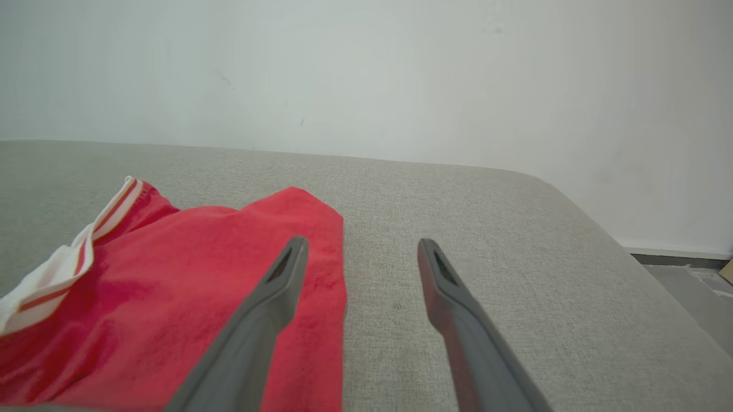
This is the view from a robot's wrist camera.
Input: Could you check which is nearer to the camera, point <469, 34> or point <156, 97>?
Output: Point <469, 34>
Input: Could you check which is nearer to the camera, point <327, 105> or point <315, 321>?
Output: Point <315, 321>
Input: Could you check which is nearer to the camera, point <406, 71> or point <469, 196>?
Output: Point <469, 196>
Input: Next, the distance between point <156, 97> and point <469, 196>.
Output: Approx. 71.4 centimeters
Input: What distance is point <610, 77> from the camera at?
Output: Approx. 54.2 centimeters
